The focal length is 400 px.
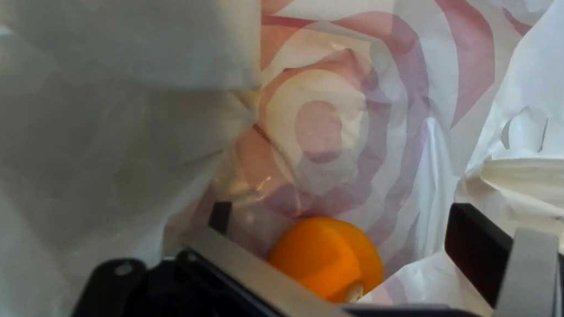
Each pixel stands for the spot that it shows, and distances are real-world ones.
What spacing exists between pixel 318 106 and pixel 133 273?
18.5 cm

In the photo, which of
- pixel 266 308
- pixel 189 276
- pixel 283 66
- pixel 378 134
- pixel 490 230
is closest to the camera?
pixel 266 308

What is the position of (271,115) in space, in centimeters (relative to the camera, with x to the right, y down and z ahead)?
(-0.7, -2.6, 24.6)

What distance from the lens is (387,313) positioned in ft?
0.304

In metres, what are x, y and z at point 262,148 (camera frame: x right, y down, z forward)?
(-0.012, -0.006, 0.249)

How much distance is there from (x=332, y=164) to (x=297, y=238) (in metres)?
0.056

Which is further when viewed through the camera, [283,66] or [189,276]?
[283,66]

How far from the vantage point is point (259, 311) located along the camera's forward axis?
83mm

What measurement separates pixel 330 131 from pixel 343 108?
18mm

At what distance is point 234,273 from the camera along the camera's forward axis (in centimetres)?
9.6

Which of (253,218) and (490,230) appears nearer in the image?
(490,230)

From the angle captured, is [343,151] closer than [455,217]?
No

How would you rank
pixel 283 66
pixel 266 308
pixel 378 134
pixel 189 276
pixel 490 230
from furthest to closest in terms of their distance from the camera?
pixel 378 134 > pixel 283 66 > pixel 490 230 > pixel 189 276 > pixel 266 308

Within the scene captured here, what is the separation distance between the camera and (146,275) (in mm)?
100

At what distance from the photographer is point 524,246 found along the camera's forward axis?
128 millimetres

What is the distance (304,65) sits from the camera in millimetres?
251

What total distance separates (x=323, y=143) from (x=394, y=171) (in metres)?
0.066

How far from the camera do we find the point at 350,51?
266 millimetres

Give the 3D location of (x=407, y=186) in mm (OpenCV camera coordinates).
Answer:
(94, 21, 304)

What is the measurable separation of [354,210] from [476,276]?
14.2 cm

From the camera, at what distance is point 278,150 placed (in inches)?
9.96

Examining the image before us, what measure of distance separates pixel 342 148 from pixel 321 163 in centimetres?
1.8

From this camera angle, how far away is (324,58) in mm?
257
